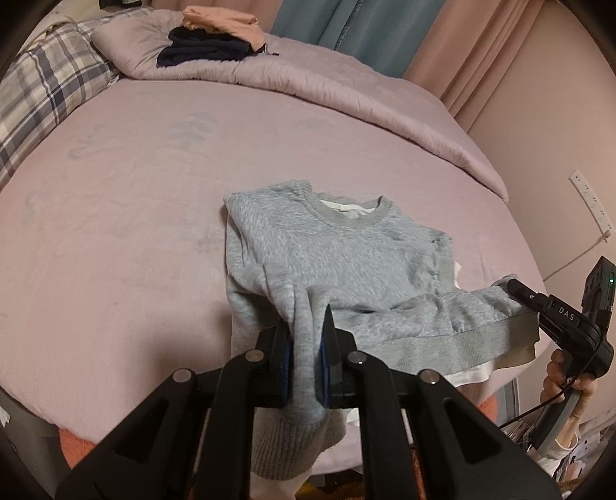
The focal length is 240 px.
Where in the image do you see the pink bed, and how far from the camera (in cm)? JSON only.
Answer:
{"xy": [135, 230], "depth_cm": 22.3}

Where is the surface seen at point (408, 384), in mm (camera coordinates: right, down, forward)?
(34, 46, 68)

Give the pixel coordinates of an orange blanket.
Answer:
[72, 446]

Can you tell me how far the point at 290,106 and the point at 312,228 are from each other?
0.412m

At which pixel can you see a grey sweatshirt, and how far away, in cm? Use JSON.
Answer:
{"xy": [339, 253], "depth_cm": 28.7}

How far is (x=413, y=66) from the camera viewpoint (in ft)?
3.332

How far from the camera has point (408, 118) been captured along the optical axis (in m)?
0.612

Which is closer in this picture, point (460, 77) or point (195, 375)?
point (195, 375)

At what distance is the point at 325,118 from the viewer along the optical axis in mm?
538

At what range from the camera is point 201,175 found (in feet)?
0.988

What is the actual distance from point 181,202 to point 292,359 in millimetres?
259

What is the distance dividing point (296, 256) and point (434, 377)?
20.3cm

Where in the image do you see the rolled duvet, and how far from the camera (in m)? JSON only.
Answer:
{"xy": [345, 89], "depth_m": 0.559}

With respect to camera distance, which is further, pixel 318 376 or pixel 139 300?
pixel 139 300

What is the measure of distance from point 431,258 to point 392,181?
0.701 ft

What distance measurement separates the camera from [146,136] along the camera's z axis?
1.020 ft

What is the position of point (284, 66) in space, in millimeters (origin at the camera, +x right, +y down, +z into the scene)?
(-71, -526, 514)

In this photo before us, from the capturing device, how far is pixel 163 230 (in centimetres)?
23.6

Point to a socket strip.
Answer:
[591,204]

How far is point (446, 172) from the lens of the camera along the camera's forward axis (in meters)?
0.650

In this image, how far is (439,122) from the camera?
2.629 ft

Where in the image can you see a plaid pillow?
[42, 89]

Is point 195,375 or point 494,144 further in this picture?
point 494,144
